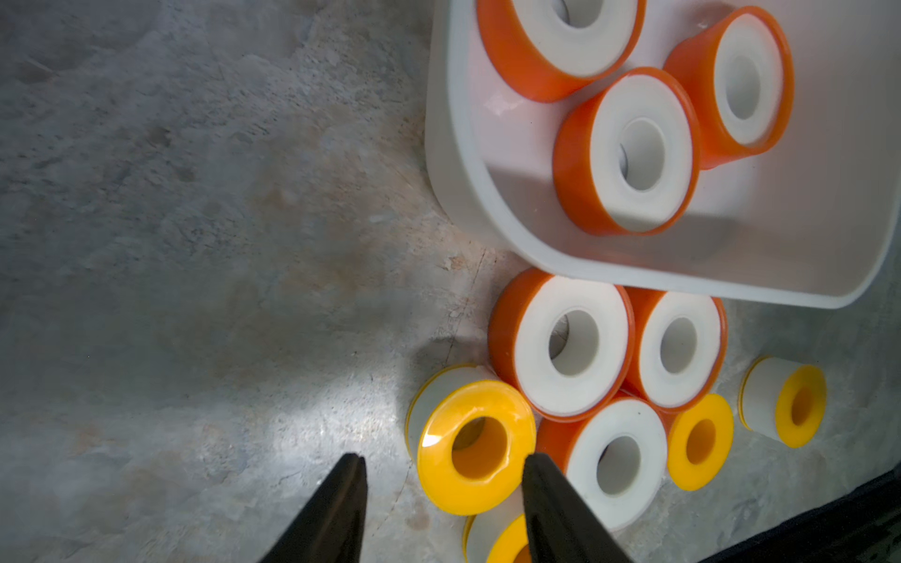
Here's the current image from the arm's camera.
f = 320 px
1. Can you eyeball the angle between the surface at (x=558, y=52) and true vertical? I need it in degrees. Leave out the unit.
86
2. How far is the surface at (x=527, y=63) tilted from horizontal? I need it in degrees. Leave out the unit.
90
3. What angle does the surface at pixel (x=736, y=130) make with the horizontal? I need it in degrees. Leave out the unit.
9
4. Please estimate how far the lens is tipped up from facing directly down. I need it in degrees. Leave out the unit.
23
